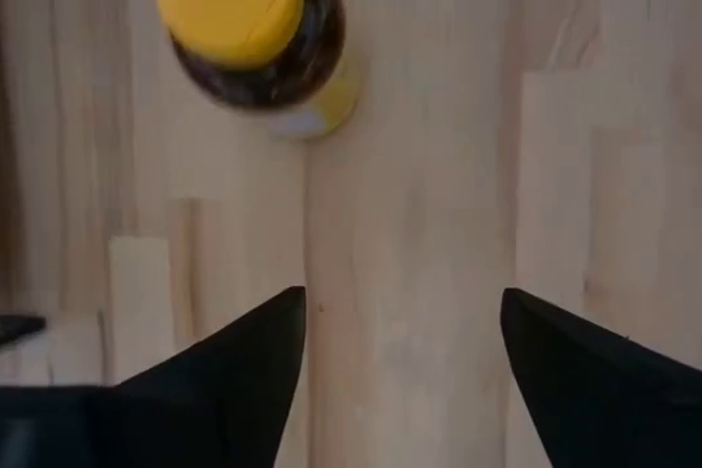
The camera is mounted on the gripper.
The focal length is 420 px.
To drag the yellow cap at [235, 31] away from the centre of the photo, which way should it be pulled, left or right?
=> left
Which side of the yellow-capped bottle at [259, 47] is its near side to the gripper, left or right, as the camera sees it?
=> right
